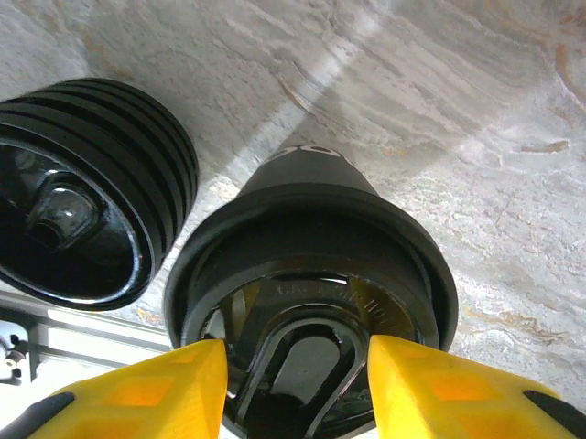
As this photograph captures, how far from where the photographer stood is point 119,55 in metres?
0.177

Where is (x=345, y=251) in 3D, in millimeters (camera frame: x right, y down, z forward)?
(12, 8, 85)

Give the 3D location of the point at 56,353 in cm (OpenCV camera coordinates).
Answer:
(-18.5, 10.4, 27.5)

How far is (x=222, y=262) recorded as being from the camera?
91 mm

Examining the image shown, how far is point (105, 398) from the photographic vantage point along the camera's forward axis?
0.209 ft

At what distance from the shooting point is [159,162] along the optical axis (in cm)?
14.6

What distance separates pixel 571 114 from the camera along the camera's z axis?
18.3 cm

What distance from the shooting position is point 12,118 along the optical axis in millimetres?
115

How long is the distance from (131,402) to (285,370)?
0.135 ft

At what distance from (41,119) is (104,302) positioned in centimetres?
8.0

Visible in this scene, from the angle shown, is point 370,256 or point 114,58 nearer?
point 370,256

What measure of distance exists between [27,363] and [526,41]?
1.240ft

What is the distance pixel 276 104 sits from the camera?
0.610 ft

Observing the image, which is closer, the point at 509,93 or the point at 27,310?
the point at 509,93

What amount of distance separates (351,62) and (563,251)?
0.576 feet

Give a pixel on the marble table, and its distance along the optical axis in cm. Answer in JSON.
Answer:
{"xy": [476, 110], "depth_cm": 18.4}

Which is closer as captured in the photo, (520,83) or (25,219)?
(25,219)

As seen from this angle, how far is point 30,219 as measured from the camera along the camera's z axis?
154 mm
